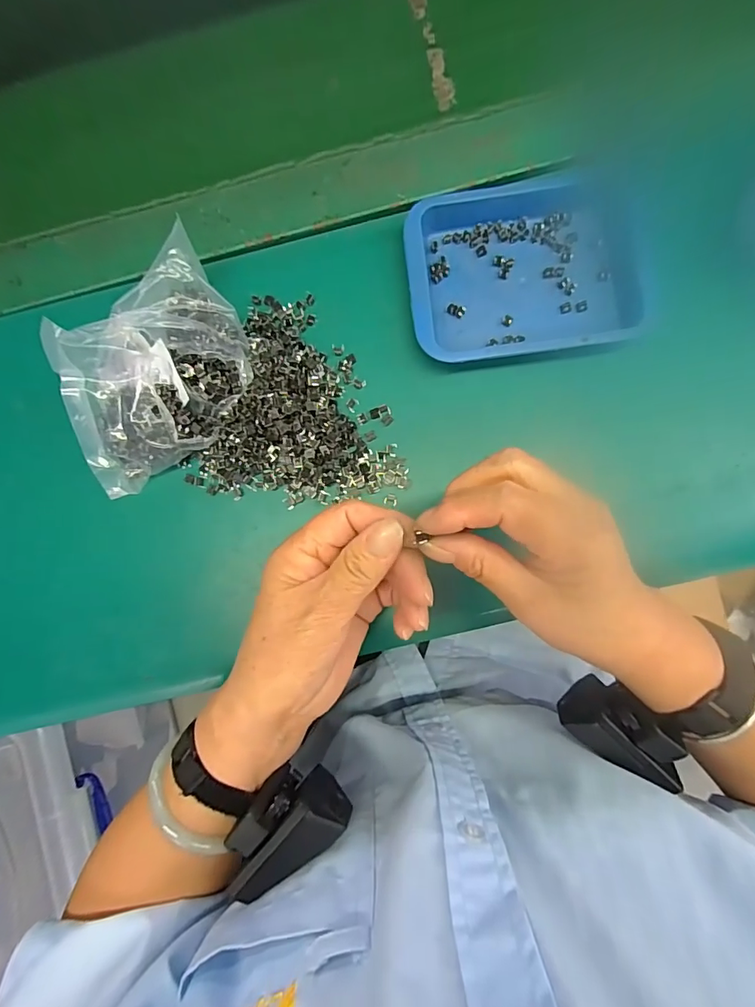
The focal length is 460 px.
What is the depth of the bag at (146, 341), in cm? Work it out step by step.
Edge pixels: (68, 417), (234, 307)
Real size ≈ 12.9 cm
Apparent size = sqrt((234 - 68)^2 + (417 - 307)^2) = 199 px
Depth = focal length * real size / apparent size = 460 * 12.9 / 199 = 29.8 cm
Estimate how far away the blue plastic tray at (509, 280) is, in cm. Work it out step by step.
Edge pixels: (408, 284), (639, 251)
Real size ≈ 16.0 cm
Apparent size = sqrt((639 - 408)^2 + (284 - 251)^2) = 233 px
Depth = focal length * real size / apparent size = 460 * 16.0 / 233 = 31.6 cm
